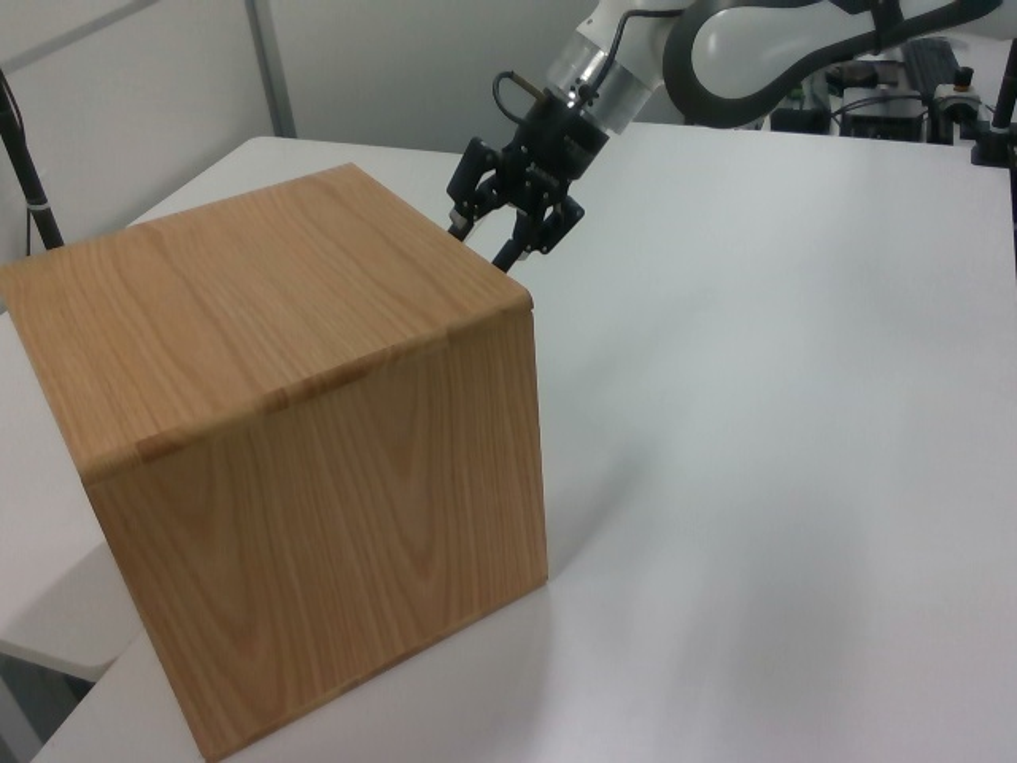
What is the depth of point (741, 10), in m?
0.719
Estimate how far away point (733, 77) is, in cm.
72.2
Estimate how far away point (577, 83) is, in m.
0.832
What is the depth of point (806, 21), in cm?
71.6
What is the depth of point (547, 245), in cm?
94.4
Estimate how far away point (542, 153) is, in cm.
85.8
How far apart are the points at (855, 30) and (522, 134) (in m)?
0.290
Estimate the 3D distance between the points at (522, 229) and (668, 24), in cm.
23.6
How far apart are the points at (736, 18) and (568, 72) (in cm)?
16.7
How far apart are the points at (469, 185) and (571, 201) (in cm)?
11.8
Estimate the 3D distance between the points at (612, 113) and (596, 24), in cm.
7.5
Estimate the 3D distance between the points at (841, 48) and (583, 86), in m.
0.210
